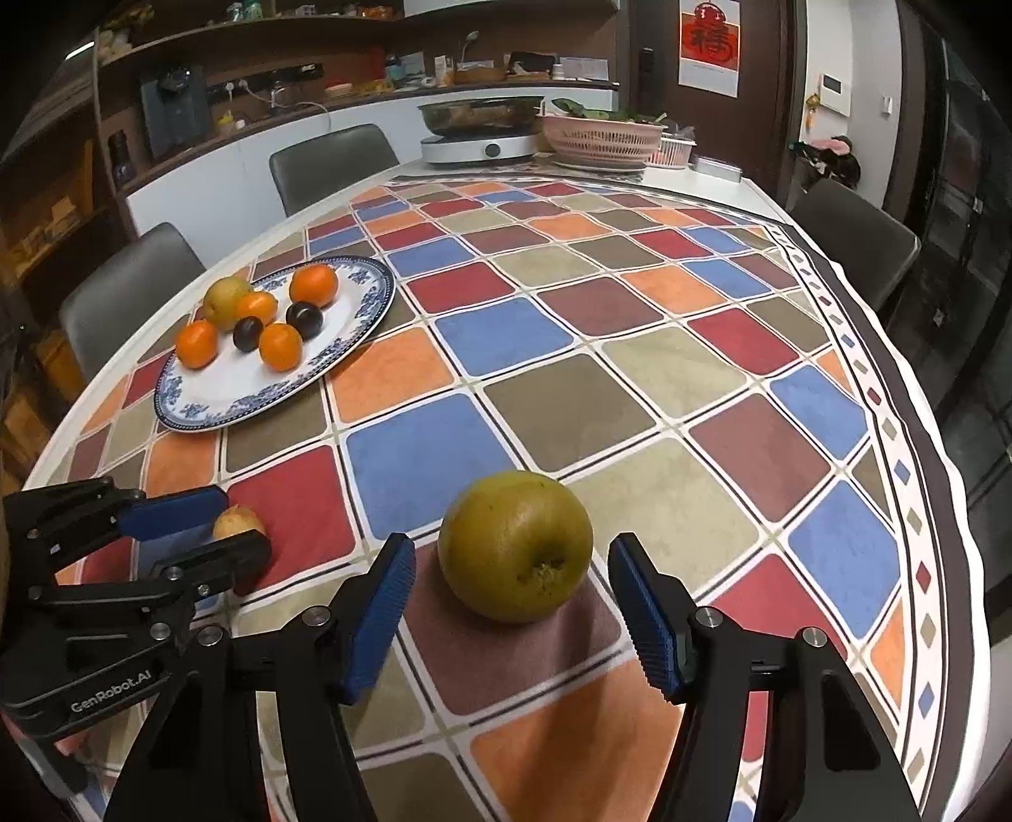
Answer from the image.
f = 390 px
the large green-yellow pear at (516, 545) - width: 0.05 m
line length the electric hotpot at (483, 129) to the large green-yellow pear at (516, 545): 0.78 m
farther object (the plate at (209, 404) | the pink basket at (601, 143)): The pink basket
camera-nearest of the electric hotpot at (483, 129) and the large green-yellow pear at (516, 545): The large green-yellow pear
